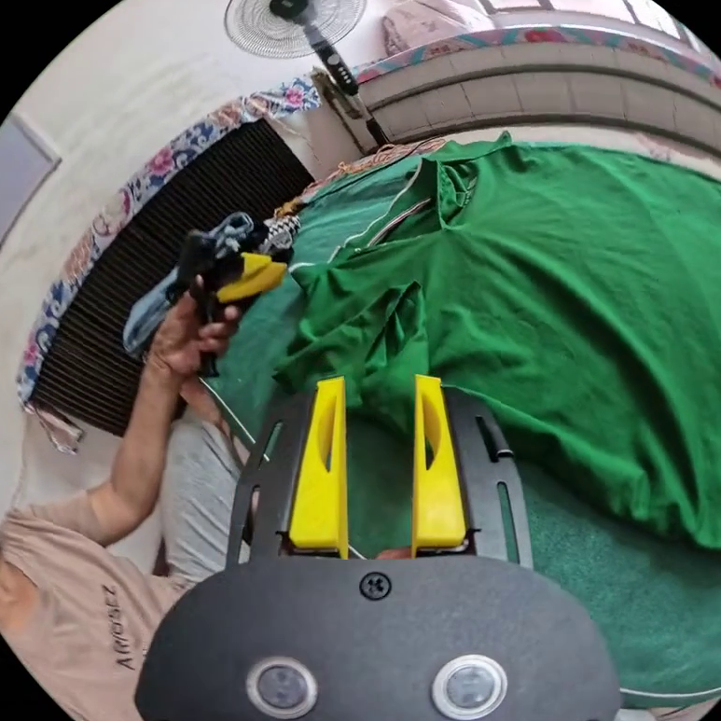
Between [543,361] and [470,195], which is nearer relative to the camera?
[543,361]

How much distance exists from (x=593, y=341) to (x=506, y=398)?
0.13m

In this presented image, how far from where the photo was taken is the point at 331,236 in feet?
2.42

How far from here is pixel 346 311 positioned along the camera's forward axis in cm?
44.2

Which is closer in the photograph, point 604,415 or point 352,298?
point 604,415

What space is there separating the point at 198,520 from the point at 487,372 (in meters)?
0.53

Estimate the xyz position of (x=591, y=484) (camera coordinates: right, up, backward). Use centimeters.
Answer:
(20.7, -10.6, -16.0)

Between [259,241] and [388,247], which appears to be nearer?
[388,247]

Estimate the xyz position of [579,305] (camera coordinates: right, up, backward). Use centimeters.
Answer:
(27.0, 7.7, -25.6)

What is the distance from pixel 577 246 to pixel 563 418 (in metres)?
0.27

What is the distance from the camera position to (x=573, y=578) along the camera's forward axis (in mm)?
130

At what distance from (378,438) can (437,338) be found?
15.0 cm

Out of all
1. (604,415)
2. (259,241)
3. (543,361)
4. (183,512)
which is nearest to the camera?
(604,415)

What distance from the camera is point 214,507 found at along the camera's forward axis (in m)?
0.39

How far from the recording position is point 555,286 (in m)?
0.28

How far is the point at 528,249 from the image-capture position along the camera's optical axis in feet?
1.08

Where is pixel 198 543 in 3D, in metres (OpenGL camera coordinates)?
(-0.298, -0.310, -0.344)

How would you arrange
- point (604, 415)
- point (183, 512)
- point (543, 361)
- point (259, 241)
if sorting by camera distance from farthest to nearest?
point (259, 241) → point (183, 512) → point (543, 361) → point (604, 415)

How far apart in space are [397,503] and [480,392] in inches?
6.02

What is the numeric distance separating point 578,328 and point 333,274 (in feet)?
1.41

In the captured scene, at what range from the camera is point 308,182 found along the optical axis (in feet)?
4.30

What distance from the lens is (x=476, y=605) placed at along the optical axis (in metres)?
0.03

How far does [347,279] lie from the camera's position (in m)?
0.49
